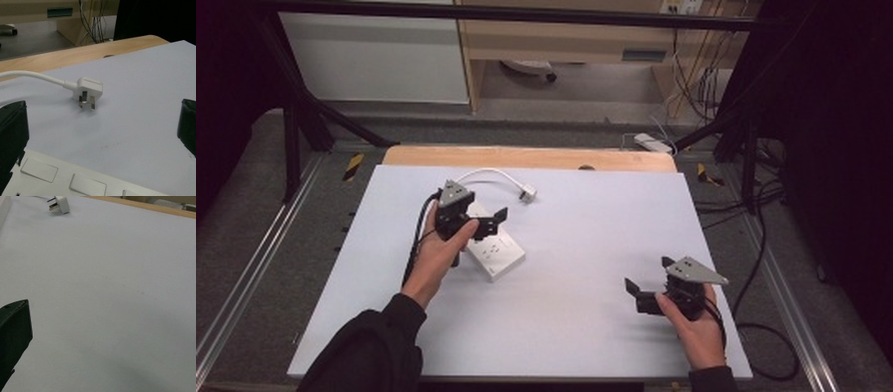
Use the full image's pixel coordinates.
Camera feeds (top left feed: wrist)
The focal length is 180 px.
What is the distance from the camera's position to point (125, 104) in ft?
0.896

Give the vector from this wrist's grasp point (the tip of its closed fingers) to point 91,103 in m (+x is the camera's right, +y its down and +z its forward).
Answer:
(-0.009, 0.000, 0.129)

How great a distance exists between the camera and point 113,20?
1.694 metres

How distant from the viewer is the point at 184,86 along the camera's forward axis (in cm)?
33.9

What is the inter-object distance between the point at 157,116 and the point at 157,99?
4.1cm

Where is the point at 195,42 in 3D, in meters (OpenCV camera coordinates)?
(0.492, -0.284, 0.934)

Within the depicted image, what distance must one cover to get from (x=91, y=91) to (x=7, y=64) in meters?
0.206

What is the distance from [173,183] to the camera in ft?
0.625

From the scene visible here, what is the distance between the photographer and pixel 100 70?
33.2 centimetres

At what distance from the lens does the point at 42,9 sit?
123.9 cm

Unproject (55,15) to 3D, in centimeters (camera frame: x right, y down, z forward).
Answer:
(-32.1, -63.0, 132.2)

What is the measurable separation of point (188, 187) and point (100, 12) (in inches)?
61.32

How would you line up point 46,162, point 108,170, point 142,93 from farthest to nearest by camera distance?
point 142,93 > point 108,170 > point 46,162

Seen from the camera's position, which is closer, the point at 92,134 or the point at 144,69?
the point at 92,134

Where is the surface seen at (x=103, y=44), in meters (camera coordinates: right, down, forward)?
(0.013, -0.141, 0.471)

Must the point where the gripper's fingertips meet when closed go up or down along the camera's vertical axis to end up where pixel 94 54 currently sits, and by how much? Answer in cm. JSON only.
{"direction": "up", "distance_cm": 11.1}

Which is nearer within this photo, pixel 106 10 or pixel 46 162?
pixel 46 162

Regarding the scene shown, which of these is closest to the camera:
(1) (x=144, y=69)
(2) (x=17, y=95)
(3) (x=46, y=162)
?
(3) (x=46, y=162)

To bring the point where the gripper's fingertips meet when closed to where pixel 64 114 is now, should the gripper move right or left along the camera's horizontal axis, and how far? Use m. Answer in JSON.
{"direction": "left", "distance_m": 0.045}

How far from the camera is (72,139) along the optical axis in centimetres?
20.9

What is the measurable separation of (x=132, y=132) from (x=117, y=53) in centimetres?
25.9

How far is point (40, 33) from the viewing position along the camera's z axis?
1923 millimetres

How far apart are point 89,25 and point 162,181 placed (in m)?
1.534

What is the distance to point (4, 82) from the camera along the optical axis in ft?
0.864

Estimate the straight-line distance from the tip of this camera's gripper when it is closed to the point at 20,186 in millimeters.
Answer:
92

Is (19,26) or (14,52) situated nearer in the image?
(14,52)

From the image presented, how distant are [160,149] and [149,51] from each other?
27.2 centimetres
